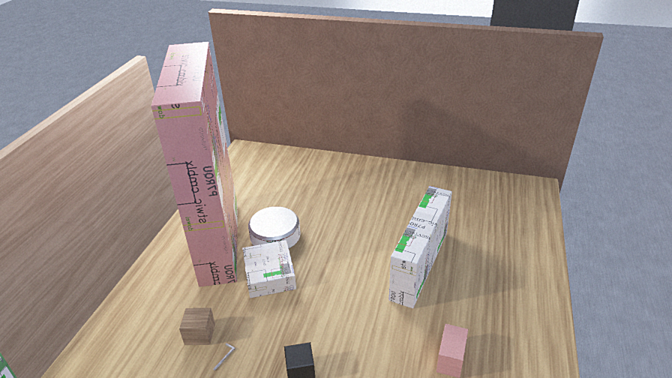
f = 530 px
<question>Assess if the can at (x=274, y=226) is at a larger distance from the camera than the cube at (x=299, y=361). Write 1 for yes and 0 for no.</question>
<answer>1</answer>
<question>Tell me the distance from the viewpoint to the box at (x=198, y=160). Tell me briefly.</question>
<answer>Somewhere near 67.5 cm.</answer>
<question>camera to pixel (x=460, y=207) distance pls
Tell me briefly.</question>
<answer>Roughly 94.4 cm.</answer>
